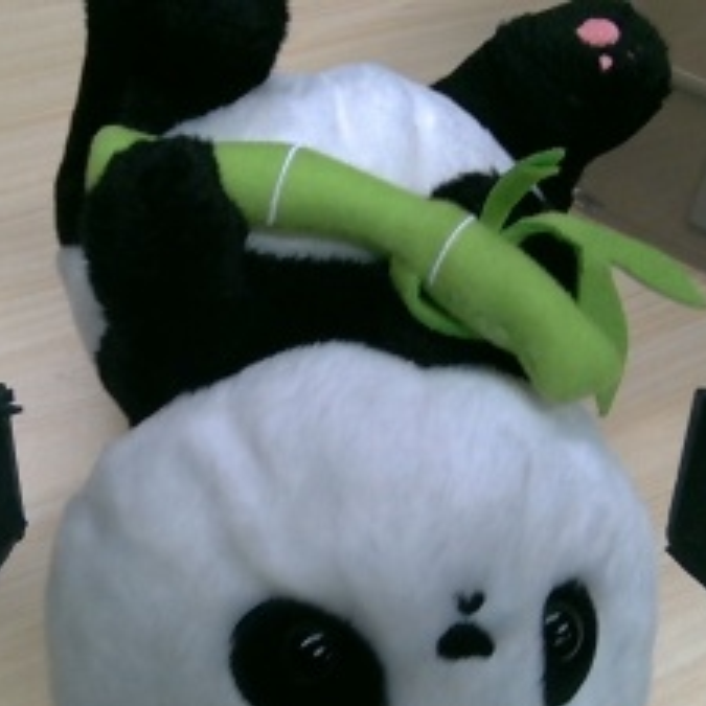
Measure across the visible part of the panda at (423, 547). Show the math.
Actual size ≈ 12.1 cm
Opposite edges: (58, 547), (651, 547)
Apparent size = 651 − 58 = 593 px
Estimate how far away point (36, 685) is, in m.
0.195
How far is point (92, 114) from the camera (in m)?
0.173
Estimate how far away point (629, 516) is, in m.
0.137
